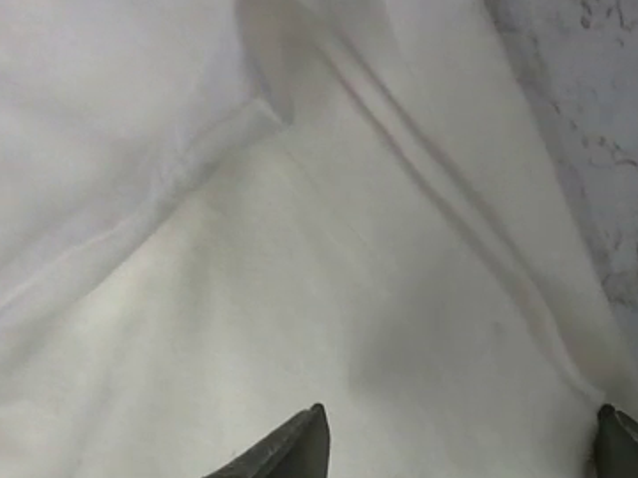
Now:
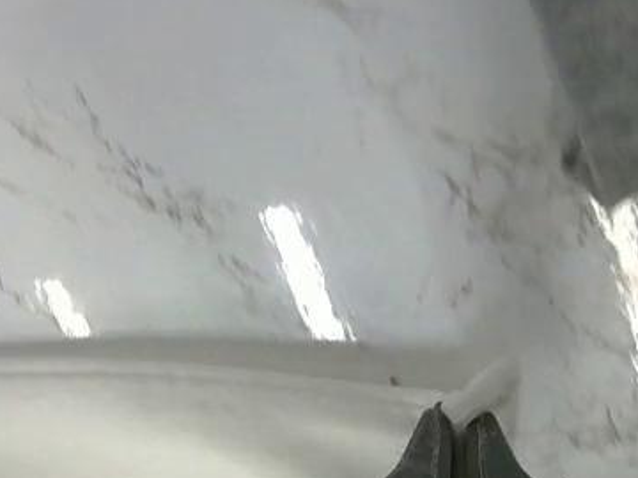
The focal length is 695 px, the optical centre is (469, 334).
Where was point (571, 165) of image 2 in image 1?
out of view
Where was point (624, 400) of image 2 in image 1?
out of view
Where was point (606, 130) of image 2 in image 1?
out of view
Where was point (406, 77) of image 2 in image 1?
out of view
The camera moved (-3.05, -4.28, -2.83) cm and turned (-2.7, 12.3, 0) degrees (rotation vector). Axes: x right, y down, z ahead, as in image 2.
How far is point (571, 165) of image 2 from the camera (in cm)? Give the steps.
In image 1: out of view, so can't triangulate
Depth ≈ 14.8 cm
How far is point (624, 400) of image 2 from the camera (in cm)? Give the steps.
In image 1: out of view, so can't triangulate
Depth ≈ 17.0 cm
